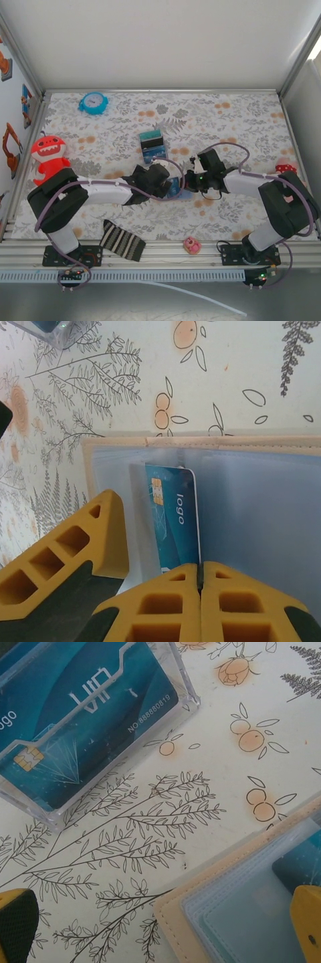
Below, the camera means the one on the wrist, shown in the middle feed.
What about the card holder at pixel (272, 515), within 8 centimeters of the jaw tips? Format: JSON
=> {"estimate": true}
